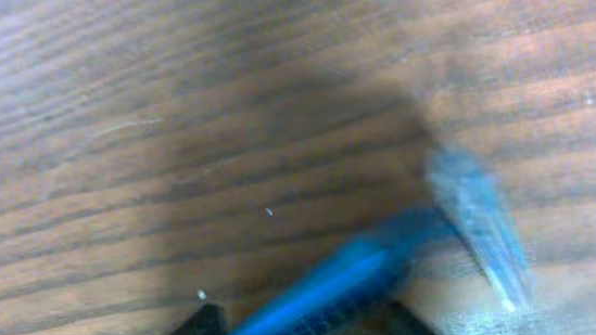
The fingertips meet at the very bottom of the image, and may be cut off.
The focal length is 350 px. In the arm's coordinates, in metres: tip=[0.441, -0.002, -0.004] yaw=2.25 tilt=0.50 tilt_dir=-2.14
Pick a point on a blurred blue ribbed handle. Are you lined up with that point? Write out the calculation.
Blurred blue ribbed handle: pixel (326, 293)
Where the gripper would land: (292, 320)
Error right in the picture ~ 0.010 m
Error up in the picture ~ 0.010 m
Picture right, in the arm's axes = (cos(yaw), sin(yaw)) = (cos(2.25), sin(2.25)) = (-0.628, 0.778)
Picture up, in the arm's axes = (-sin(yaw), cos(yaw)) = (-0.778, -0.628)
Move = error right * picture right + error up * picture up = 0.010 * (-0.628, 0.778) + 0.010 * (-0.778, -0.628) = (-0.014, 0.002) m
New position = tip + move = (0.441, -0.002) + (-0.014, 0.002) = (0.427, 0.000) m
Length of the move = sqrt((-0.014)**2 + 0.002**2) = 0.014 m
Lined up (within 0.02 m)? 0.014 < 0.02, so yes
